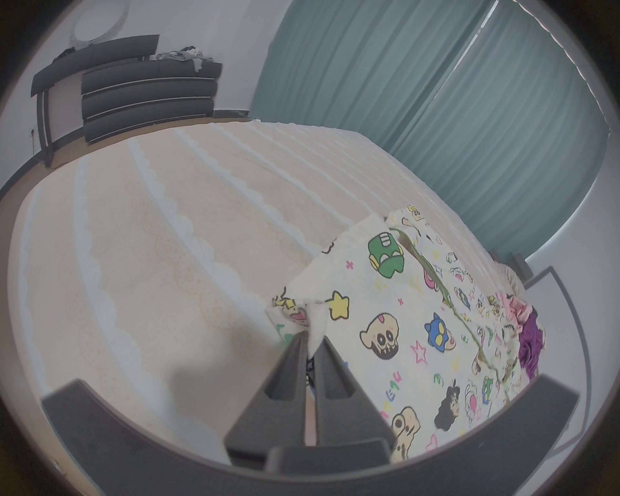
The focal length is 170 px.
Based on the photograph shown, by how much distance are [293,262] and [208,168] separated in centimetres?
15.2

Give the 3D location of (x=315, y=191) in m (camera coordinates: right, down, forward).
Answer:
(0.009, -0.079, 0.227)

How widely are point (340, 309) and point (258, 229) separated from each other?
96 mm

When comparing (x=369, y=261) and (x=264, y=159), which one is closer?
(x=369, y=261)

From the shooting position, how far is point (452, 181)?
1.061 metres

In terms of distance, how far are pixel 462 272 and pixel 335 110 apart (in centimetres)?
160.6

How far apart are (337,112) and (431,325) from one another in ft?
5.614

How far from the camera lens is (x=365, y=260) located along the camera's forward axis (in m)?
0.155

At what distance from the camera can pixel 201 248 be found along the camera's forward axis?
0.360 feet

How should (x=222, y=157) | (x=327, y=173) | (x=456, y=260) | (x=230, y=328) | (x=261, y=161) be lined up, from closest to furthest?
(x=230, y=328) < (x=222, y=157) < (x=261, y=161) < (x=327, y=173) < (x=456, y=260)

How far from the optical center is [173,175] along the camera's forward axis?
0.139m

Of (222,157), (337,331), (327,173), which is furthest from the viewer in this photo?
(327,173)

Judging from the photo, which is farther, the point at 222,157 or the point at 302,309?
the point at 222,157

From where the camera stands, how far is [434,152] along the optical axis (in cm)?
103.2

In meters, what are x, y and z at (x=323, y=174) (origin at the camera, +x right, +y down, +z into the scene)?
(0.024, -0.125, 0.274)

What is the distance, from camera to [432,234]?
34.6 cm

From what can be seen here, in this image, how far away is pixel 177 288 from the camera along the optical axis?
87mm

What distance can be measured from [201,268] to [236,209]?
68 millimetres

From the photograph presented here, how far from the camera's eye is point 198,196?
0.137 m

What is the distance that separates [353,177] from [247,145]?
0.703 feet

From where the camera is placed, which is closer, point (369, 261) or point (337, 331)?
point (337, 331)

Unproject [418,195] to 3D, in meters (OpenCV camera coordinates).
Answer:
(0.417, -0.199, 0.551)

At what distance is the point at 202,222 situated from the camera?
12.4 cm
